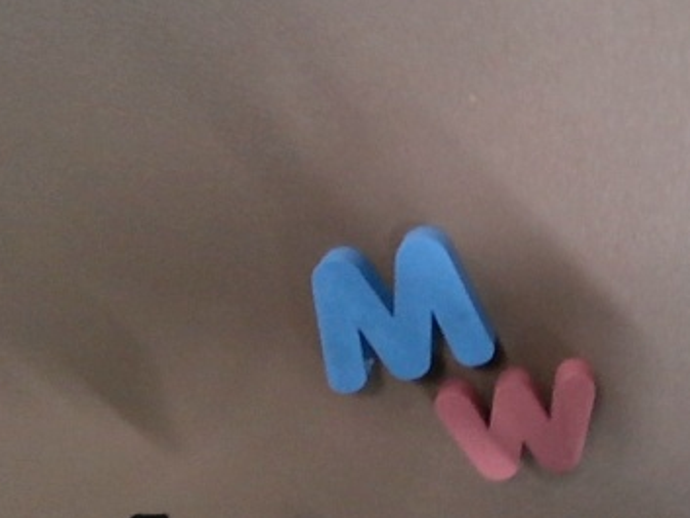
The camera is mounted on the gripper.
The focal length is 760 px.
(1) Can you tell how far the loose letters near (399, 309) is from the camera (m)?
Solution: 0.164 metres.
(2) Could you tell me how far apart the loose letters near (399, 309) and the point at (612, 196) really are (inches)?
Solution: 2.0 inches.
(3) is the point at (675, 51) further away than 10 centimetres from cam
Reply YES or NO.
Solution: YES.
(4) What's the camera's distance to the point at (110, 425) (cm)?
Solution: 19.9 centimetres.
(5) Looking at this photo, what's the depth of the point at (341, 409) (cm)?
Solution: 18.3 centimetres.
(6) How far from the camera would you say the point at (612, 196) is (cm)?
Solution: 15.3 centimetres.
